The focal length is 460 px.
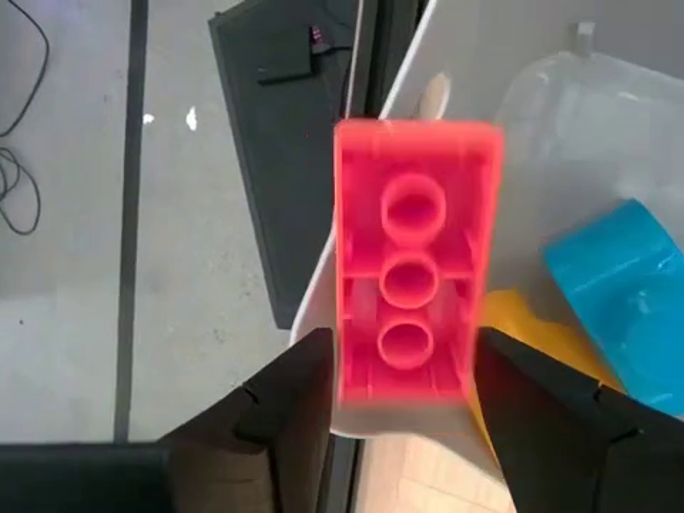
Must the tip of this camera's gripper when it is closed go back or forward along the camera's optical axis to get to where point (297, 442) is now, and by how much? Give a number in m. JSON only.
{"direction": "back", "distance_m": 0.039}

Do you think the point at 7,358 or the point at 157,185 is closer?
the point at 157,185

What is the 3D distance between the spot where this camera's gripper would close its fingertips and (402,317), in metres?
0.014

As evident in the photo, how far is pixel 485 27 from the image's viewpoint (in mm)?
122

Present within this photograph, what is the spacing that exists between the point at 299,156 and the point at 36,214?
4.843 ft

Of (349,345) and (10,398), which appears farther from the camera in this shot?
(10,398)

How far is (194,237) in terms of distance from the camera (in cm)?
135.8

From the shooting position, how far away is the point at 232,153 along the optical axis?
126.4 centimetres

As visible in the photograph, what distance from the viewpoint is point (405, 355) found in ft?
0.333

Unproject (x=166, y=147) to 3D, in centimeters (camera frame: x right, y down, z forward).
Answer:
(-51.5, -32.0, 137.0)

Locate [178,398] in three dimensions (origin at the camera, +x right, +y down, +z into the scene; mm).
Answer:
(-510, 444, 1453)

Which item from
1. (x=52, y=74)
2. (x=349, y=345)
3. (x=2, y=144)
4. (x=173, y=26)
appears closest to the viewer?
(x=349, y=345)

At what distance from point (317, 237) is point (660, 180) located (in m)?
0.496

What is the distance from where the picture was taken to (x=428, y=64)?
0.116m

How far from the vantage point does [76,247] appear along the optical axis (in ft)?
5.237

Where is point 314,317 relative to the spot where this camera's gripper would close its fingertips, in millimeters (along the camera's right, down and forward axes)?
(-21, -4, 16)

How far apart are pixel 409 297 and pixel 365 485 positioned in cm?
15.2

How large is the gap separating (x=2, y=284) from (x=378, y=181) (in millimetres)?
2177

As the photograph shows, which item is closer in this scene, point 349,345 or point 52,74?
point 349,345

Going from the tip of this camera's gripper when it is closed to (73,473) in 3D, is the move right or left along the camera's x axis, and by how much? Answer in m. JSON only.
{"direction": "left", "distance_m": 0.034}

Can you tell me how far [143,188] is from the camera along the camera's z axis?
1428 millimetres

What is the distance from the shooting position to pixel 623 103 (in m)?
0.149

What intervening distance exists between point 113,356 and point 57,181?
62.9 cm

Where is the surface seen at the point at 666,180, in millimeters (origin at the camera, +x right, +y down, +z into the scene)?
(106, -25, 146)

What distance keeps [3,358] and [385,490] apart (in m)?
2.173

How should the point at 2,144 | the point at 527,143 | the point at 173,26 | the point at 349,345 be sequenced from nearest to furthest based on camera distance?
the point at 349,345 < the point at 527,143 < the point at 173,26 < the point at 2,144

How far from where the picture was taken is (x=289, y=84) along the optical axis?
619 millimetres
